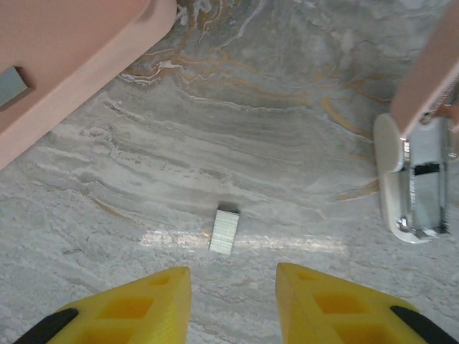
How far is the sixth single strip located at (224,229) from where the fingertips are, in cm? Round it.
Answer:
Estimated at 6 cm.
